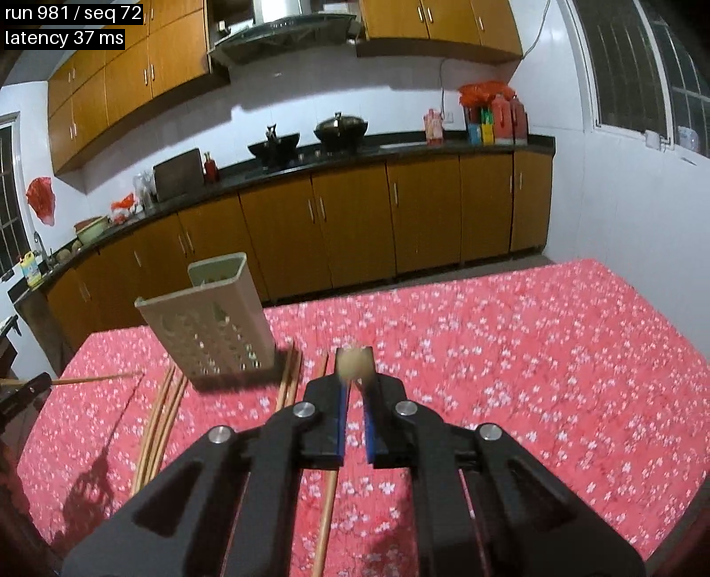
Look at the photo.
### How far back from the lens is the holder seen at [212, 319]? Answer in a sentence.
It's roughly 0.245 meters from the lens.

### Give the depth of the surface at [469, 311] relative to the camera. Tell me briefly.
Depth: 0.364 meters.

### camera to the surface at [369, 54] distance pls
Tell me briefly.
Roughly 1.325 meters from the viewpoint.

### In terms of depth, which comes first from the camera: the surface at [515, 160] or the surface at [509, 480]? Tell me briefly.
The surface at [509, 480], it seems.

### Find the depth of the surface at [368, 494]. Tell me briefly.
Estimated at 0.179 meters.

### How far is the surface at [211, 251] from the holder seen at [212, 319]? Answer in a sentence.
They're about 1.300 meters apart.

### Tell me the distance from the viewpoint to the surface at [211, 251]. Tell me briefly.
About 1.347 meters.

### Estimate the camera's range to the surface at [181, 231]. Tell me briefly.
Estimated at 1.259 meters.

